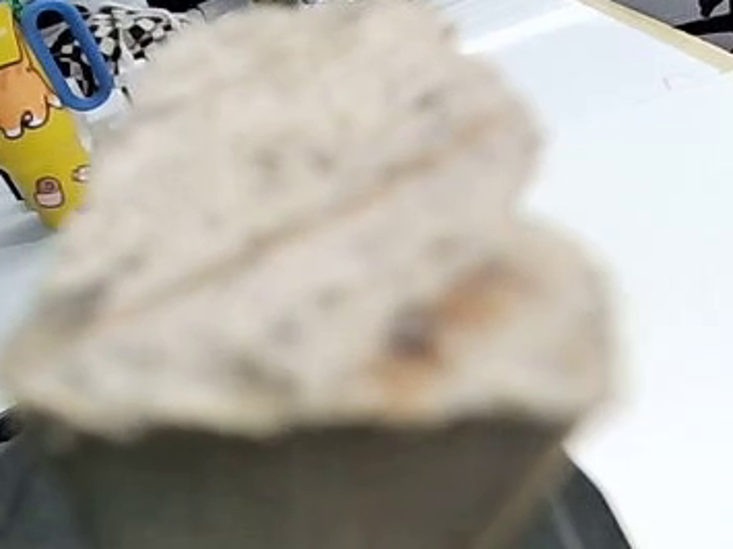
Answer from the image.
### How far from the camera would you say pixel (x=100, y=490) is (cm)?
5.2 cm from the camera.

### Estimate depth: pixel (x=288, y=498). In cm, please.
It's 5.2 cm away.

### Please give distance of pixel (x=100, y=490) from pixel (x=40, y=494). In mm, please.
Straight line: 10 mm.

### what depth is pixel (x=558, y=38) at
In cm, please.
Close to 53.9 cm.

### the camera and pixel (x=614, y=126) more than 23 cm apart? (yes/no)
Yes.

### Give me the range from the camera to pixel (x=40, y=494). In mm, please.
Roughly 57 mm from the viewpoint.

